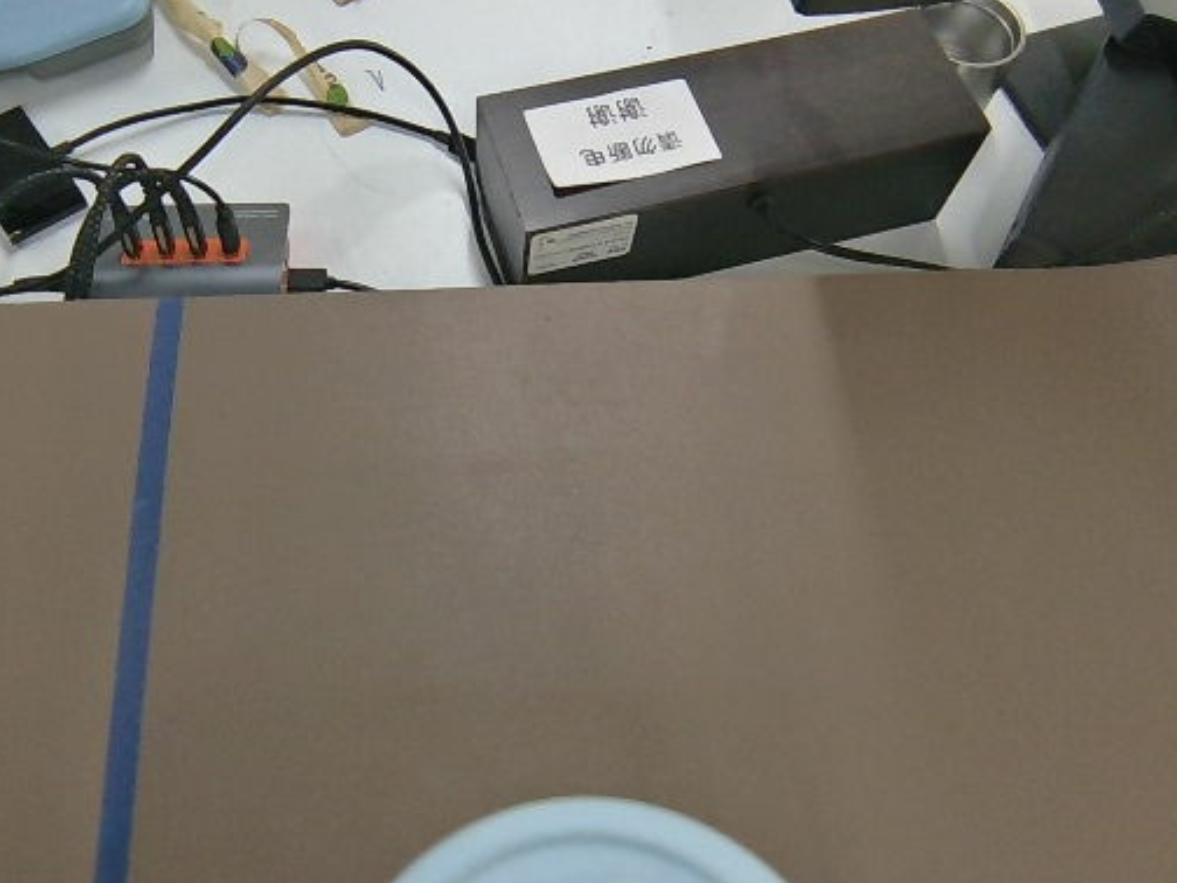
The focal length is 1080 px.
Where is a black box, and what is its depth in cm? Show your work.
Location: (727, 143)
Opposite edges: (717, 50), (758, 259)
Span in the image = √((758 - 717)² + (259 - 50)²) = 213 px
True span ≈ 10.0 cm
Depth = focal length · true span / span in the image = 1080 · 10.0 / 213 = 50.7 cm
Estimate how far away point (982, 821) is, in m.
0.336
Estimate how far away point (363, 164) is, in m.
0.563
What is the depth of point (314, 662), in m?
0.351
